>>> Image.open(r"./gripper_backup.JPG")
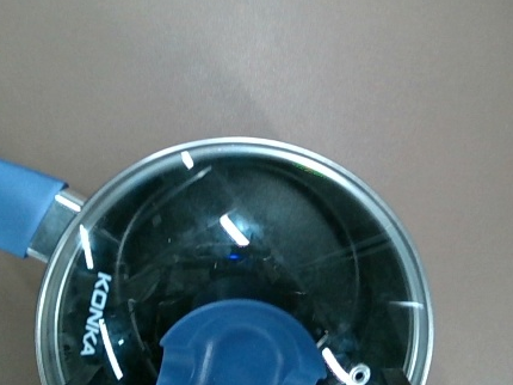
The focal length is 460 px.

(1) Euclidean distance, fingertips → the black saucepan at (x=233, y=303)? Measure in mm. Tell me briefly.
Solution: 26mm away.
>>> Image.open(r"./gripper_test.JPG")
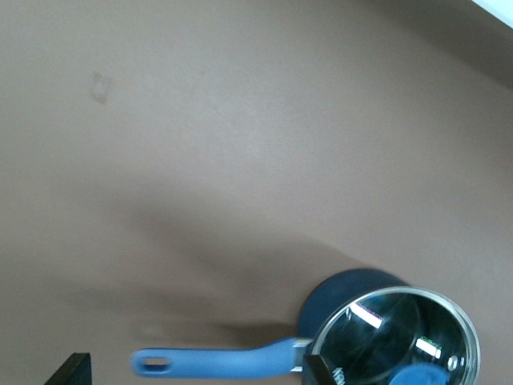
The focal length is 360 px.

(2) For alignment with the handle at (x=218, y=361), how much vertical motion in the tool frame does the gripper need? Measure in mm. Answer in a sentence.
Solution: Shift 84mm down to line up.
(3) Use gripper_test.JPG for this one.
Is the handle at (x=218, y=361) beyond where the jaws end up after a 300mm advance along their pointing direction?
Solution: nope
